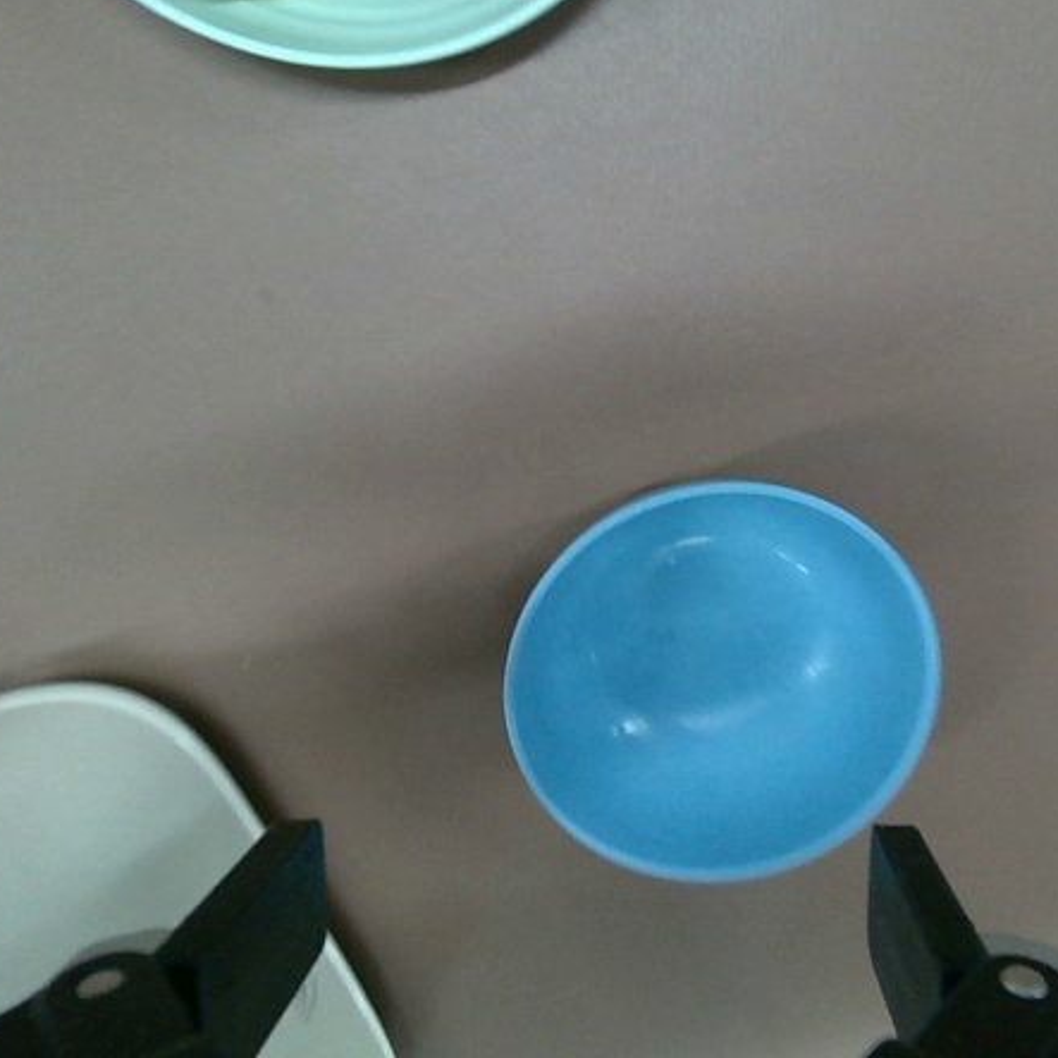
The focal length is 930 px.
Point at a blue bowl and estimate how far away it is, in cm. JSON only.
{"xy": [724, 669], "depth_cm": 32.4}
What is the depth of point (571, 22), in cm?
27.8
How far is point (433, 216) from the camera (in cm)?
28.9
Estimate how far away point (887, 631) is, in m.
0.301
